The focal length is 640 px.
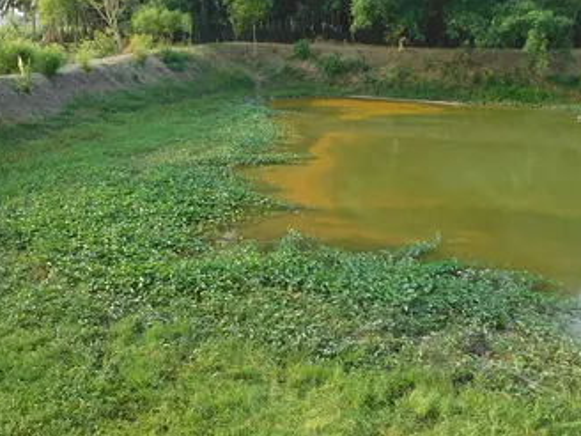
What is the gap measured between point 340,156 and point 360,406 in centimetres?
1051

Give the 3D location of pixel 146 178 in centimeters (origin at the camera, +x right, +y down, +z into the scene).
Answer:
(-267, -74, 1180)

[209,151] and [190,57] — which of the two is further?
[190,57]

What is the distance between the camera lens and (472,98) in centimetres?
2587

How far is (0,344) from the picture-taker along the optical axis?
5.82 m

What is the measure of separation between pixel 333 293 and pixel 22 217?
500 centimetres

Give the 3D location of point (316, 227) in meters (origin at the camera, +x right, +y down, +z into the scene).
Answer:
(0.39, 0.15, 10.02)

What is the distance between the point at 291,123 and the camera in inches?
782

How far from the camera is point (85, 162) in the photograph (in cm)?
1294

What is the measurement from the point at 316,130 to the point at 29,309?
43.2 ft

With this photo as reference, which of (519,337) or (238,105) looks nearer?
(519,337)

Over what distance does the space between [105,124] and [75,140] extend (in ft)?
7.48

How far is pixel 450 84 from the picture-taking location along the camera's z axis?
1052 inches

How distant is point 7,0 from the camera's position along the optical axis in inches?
1348

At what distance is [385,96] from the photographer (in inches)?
1050

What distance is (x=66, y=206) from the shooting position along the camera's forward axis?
9.94 meters

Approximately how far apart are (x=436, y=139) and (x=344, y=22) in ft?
54.7

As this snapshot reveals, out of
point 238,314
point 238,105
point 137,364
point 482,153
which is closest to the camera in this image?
point 137,364

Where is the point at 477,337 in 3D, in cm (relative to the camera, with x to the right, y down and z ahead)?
(187, 120, 651)

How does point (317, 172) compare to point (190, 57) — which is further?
point (190, 57)

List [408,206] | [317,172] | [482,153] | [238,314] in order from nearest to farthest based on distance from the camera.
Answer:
[238,314] → [408,206] → [317,172] → [482,153]

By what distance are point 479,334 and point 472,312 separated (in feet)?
1.34

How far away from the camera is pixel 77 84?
1937 cm
